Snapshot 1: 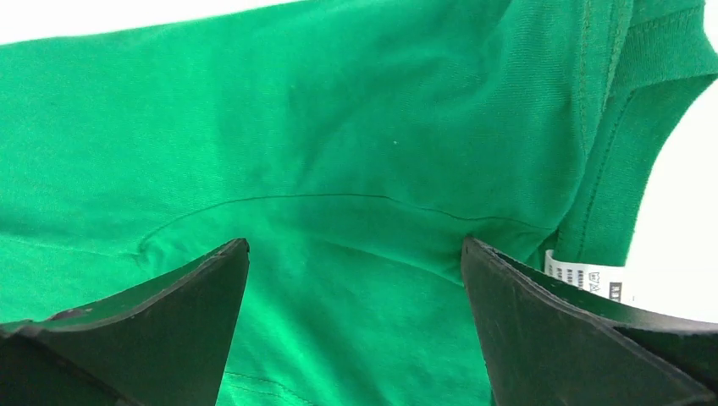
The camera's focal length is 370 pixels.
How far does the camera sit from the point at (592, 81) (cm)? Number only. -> 12.1
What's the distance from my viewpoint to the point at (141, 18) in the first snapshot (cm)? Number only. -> 17.1
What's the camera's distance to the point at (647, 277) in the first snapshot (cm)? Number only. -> 13.6
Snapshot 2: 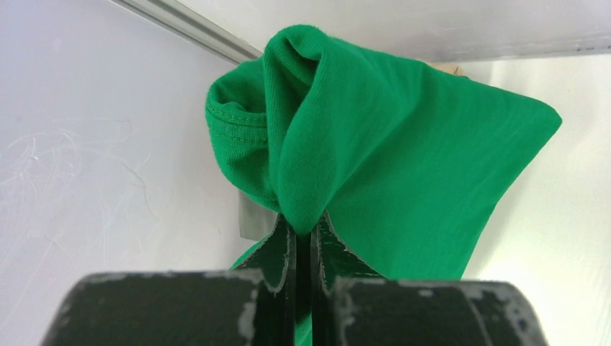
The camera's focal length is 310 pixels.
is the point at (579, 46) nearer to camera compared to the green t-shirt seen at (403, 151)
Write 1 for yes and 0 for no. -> 0
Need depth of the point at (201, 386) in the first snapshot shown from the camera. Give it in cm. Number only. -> 10.4
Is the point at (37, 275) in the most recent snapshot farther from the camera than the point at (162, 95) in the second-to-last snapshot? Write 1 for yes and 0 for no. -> 1
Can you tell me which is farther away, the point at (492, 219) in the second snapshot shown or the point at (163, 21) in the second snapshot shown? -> point at (163, 21) in the second snapshot shown
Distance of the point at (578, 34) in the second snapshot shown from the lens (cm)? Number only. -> 27.2
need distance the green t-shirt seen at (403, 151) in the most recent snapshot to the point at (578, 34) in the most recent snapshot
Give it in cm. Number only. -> 23.1
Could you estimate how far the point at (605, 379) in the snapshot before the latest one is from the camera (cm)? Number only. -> 6.4
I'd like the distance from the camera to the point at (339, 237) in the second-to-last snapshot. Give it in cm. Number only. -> 16.4
